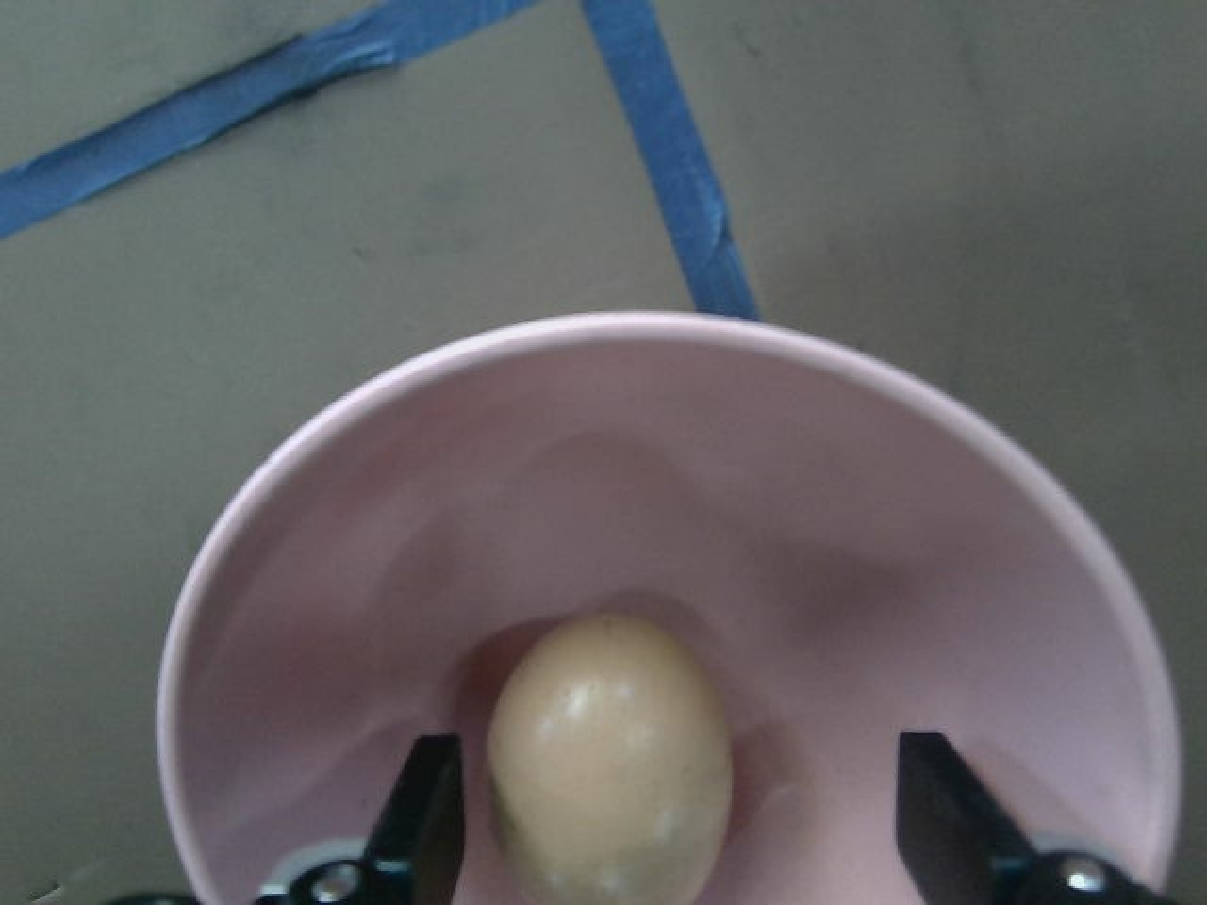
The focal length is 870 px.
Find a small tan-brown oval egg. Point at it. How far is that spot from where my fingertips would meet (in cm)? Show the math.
Where the fingertips would meet: pixel (676, 768), depth ≈ 16.0 cm
Small tan-brown oval egg: pixel (611, 766), depth ≈ 13.3 cm
Ahead = object depth - fingertip depth = 13.3 - 16.0 = -2.7 cm
Right of the fingertips ≈ -1.2 cm
Down from the fingertips ≈ -1.0 cm
Distance = √(ahead² + right² + down²) = √((-2.7)² + (-1.2)² + (-1.0)²) = 3.1 cm
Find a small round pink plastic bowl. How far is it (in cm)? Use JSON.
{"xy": [857, 528], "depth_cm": 14.3}
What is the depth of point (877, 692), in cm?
15.4
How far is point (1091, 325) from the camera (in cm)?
14.7
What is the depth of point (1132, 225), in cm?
14.2
